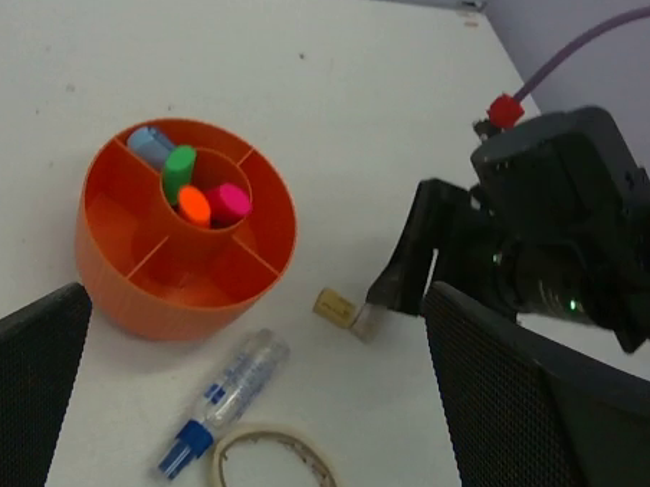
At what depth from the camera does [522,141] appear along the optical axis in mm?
296

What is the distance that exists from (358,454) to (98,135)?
0.344 metres

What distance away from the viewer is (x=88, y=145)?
1.512ft

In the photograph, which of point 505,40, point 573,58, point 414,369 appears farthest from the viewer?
point 505,40

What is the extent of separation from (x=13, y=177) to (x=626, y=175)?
0.416m

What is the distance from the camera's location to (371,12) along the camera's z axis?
2.424ft

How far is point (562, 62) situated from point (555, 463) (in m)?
0.850

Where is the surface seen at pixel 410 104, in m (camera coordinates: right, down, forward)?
(0.103, -0.169, 0.686)

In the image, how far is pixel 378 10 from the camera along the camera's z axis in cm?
74.7

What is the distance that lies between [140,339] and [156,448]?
7.9 cm

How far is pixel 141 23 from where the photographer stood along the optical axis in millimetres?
549

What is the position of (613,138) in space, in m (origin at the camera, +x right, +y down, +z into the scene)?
(0.145, -0.053, 0.291)

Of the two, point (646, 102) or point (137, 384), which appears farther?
point (646, 102)

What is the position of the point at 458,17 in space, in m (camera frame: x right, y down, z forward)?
(0.195, -0.332, 0.830)

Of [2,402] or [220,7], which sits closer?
[2,402]

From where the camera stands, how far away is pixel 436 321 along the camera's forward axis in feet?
0.476

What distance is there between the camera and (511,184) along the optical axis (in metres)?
0.302

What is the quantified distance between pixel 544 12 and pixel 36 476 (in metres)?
0.905

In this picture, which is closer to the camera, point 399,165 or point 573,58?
point 399,165

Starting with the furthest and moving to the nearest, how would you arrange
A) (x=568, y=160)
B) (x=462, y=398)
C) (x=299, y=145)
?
(x=299, y=145)
(x=568, y=160)
(x=462, y=398)

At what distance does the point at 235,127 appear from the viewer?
0.544 m

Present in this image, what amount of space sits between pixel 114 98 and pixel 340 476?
37.6 centimetres

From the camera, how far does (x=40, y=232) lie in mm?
410
